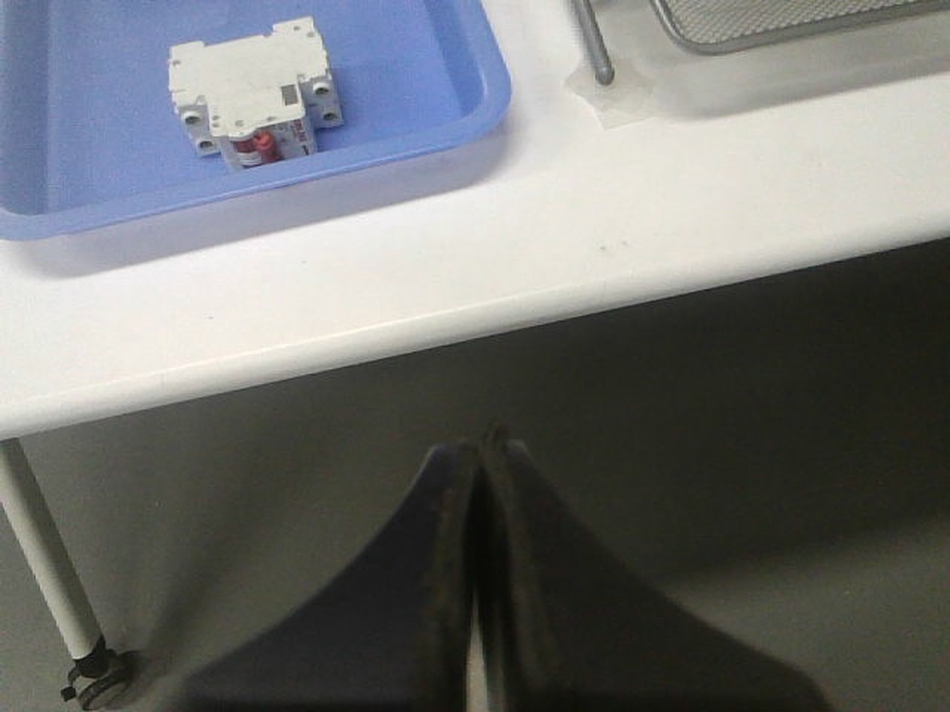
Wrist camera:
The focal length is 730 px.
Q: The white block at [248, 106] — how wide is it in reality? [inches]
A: 3.0 inches
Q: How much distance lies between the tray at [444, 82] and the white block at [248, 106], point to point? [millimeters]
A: 108 millimeters
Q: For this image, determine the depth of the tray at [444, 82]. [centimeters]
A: 39.9 centimeters
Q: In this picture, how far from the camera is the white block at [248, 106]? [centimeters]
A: 34.9 centimeters
